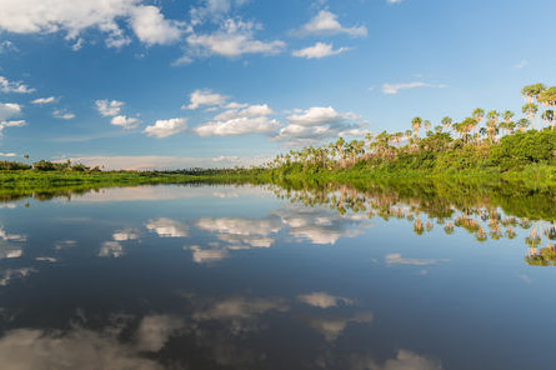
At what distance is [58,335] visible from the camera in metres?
4.40

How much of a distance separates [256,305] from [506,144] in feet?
279

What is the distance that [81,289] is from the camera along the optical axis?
6199 mm

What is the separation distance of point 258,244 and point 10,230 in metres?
10.4

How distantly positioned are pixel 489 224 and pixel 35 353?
16.2m

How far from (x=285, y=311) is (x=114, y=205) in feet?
68.3

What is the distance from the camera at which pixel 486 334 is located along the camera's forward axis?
491cm

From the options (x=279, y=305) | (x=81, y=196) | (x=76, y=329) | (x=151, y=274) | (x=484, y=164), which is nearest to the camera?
(x=76, y=329)

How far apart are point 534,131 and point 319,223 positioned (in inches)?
3042

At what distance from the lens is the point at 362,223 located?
14862mm

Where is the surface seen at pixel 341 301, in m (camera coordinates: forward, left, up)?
(5.95, -1.15, -2.18)

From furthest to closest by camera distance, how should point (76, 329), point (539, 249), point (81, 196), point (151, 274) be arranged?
point (81, 196)
point (539, 249)
point (151, 274)
point (76, 329)

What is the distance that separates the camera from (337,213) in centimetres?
1859

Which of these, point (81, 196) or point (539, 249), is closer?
point (539, 249)

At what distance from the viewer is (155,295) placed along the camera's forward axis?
5978 mm

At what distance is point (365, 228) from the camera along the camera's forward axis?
13.6 metres

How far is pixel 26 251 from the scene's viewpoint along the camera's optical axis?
9.01m

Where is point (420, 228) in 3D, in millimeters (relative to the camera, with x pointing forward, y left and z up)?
(13564, -5891, -1807)

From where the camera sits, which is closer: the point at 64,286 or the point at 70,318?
the point at 70,318

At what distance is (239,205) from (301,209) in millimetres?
5247

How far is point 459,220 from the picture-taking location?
608 inches

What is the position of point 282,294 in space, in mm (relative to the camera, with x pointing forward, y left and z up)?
(6228, -68, -2164)

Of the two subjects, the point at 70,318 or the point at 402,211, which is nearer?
the point at 70,318
